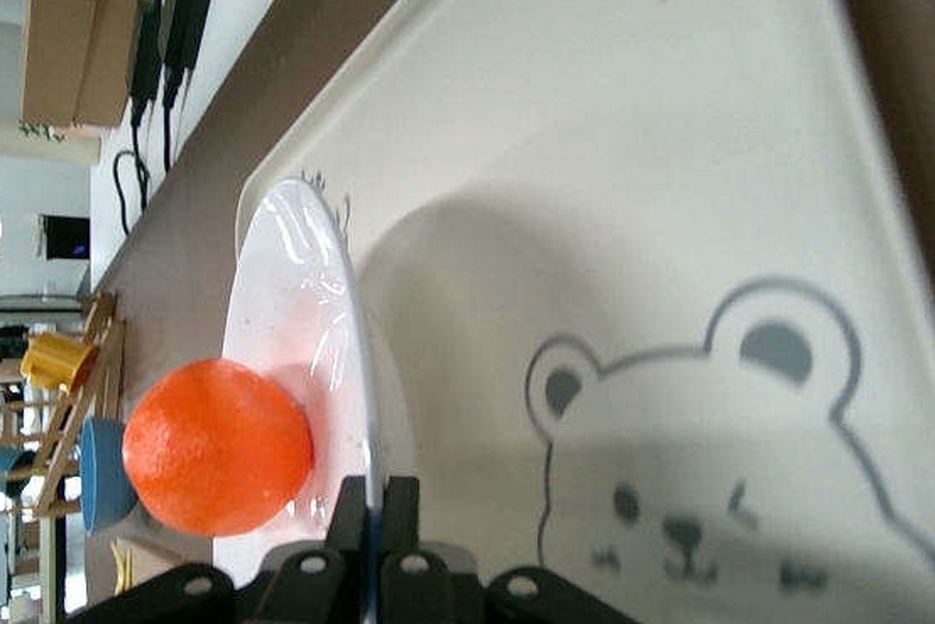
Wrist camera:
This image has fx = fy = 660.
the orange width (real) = 0.06 m
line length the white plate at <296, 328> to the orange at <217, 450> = 0.06 m
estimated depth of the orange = 0.24 m
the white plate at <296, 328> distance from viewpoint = 0.26 m
